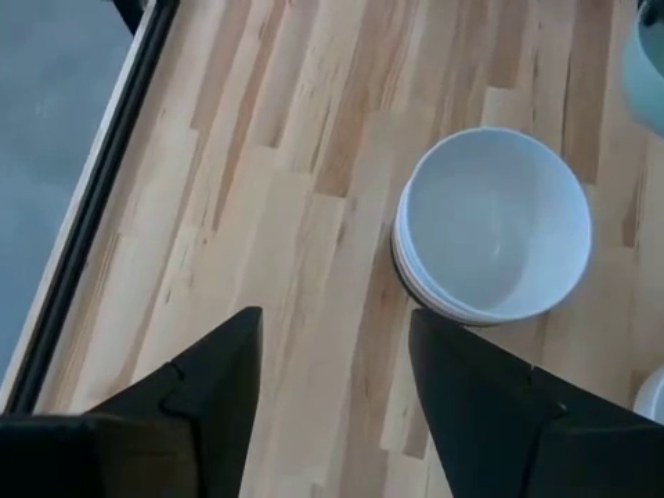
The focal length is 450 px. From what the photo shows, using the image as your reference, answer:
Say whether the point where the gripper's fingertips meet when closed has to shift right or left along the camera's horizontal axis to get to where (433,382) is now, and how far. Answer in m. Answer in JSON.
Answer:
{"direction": "right", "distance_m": 0.018}

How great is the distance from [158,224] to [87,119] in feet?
4.740

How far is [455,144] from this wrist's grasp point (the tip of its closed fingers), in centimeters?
28.8

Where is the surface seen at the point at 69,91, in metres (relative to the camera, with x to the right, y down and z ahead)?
(-1.026, -0.614, 1.682)

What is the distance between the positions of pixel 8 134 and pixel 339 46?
5.512 ft

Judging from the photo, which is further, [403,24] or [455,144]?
[403,24]

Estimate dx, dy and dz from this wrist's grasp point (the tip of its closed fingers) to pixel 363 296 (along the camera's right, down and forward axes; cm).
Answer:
(2.9, 3.1, 37.1)

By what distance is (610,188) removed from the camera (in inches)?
19.99

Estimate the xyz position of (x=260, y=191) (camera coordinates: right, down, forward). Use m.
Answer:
(-0.083, -0.066, 0.511)

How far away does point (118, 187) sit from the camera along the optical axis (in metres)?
0.513

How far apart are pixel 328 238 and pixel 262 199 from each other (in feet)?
0.291

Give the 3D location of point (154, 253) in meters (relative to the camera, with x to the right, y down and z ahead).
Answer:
(-0.202, 0.006, 0.495)

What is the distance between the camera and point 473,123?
0.525 meters

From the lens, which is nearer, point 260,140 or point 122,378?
point 122,378

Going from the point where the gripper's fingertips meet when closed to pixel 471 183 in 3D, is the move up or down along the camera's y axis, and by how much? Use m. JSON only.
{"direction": "up", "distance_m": 0.078}

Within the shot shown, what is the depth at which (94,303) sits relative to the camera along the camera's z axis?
0.483 m

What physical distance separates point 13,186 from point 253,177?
1.565 metres

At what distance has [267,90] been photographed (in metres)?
0.544

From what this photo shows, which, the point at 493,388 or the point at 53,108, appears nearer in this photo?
the point at 493,388

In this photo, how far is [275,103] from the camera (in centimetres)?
54.0

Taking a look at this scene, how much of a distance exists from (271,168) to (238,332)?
447mm

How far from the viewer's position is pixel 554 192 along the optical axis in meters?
0.387

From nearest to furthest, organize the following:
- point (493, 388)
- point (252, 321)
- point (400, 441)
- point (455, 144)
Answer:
1. point (493, 388)
2. point (252, 321)
3. point (455, 144)
4. point (400, 441)

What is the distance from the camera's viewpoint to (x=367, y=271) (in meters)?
0.487

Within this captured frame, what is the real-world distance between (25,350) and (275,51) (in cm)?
45.2

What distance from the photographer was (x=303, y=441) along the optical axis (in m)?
0.447

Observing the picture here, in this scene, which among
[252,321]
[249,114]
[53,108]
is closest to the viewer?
[252,321]
